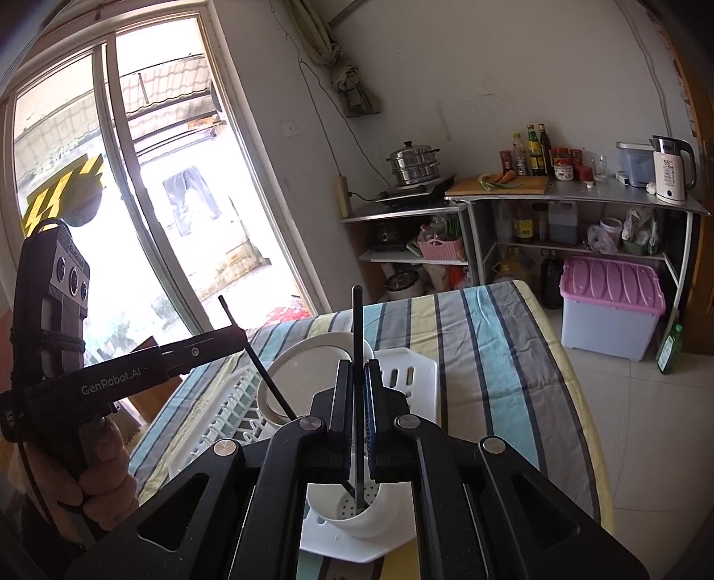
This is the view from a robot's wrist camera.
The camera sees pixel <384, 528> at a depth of eighteen centimetres.
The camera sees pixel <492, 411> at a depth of twenty-seven centimetres.
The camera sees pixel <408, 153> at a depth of one hundred twenty-one centimetres.
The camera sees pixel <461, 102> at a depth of one hundred twelve centimetres.
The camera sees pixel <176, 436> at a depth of thirty-nine centimetres.
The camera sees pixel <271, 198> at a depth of one hundred thirty-two centimetres.
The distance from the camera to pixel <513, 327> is thirty-seven centimetres.
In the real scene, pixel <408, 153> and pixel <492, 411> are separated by one hundred twenty-seven centimetres, point to point.
